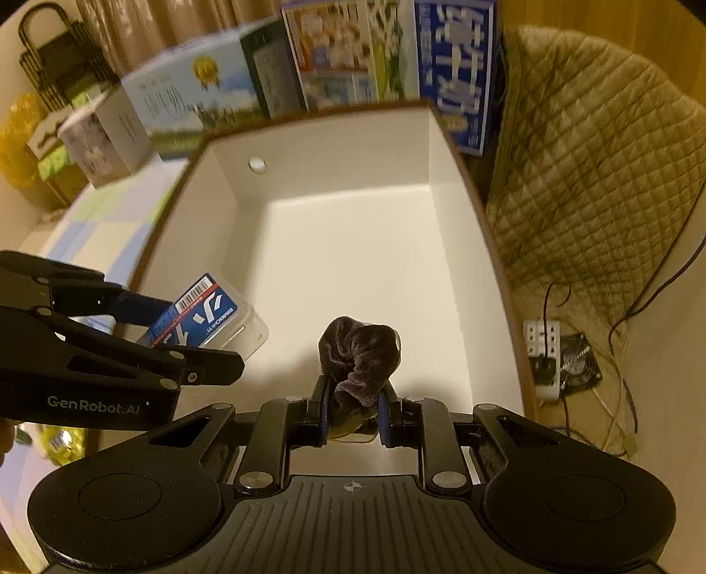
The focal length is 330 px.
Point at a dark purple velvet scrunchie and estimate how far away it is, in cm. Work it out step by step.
Position in the image: (360, 358)
Edge pixels: (356, 320), (369, 419)
Apparent size = √((369 - 356)² + (419 - 320)²) = 100 px
Real size ≈ 4.1 cm
Distance = focal length · real size / apparent size = 330 · 4.1 / 100 = 13.5 cm
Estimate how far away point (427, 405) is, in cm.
9.2
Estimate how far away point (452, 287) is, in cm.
29.1
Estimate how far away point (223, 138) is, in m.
0.303
